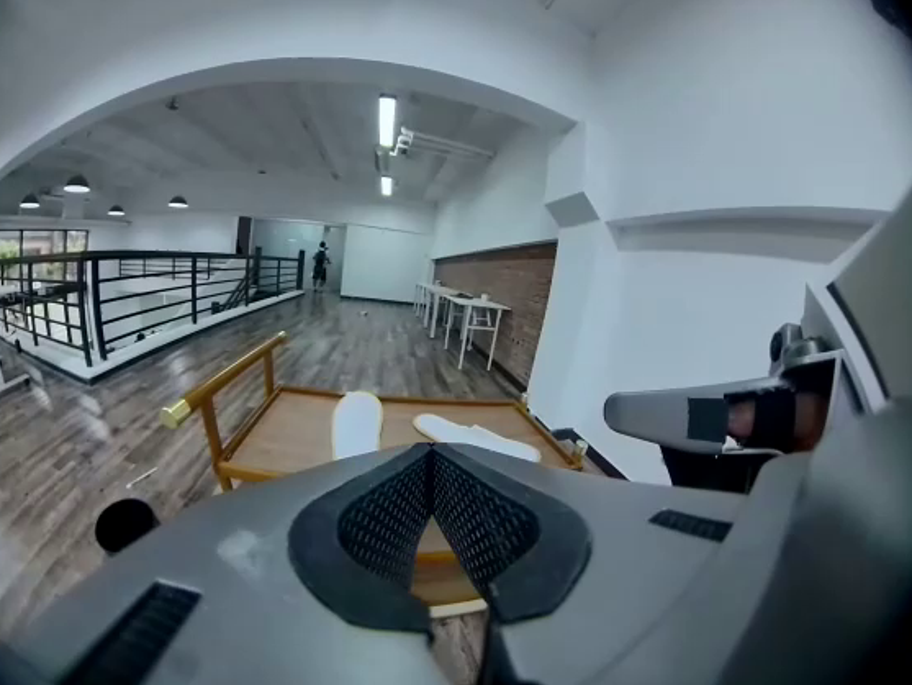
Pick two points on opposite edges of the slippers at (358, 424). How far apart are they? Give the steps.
Real size ≈ 10.3 cm
Opposite edges: (331, 424), (382, 424)
Apparent size = 382 - 331 = 51 px
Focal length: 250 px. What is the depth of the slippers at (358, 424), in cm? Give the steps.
Depth = focal length × real size / apparent size = 250 × 10.3 / 51 = 50.5 cm
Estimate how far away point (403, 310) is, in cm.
587.0
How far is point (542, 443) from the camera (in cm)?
49.5
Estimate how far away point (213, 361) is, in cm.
190.5
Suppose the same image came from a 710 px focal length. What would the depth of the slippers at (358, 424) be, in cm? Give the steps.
Depth = focal length × real size / apparent size = 710 × 10.3 / 51 = 143.4 cm
